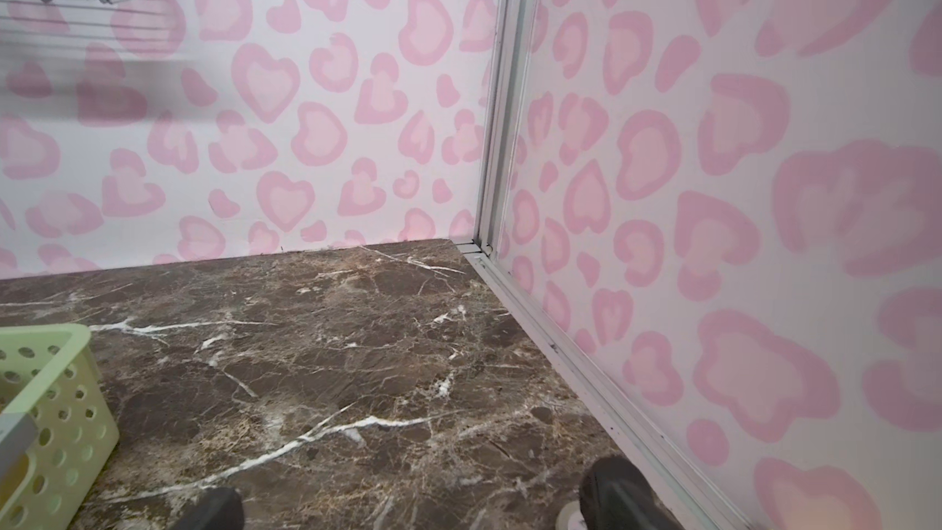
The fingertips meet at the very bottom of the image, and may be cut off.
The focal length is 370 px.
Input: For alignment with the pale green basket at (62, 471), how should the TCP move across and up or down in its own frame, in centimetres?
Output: left by 19.3 cm / down by 8.1 cm
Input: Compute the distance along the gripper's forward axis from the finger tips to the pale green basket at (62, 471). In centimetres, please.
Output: approximately 7.6 cm
